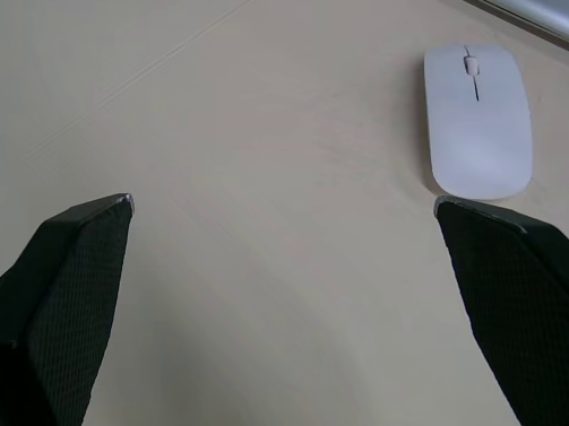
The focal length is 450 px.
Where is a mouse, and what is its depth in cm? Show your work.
Position in the image: (477, 120)
Edge pixels: (428, 125), (530, 118)
Size in the image = sqrt((530 - 428)^2 + (125 - 118)^2) = 102 px
Real size: about 5.7 cm
Distance = focal length * real size / size in the image = 450 * 5.7 / 102 = 25.1 cm
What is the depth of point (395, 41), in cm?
32.3
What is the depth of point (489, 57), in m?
0.281
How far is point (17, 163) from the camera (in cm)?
34.9
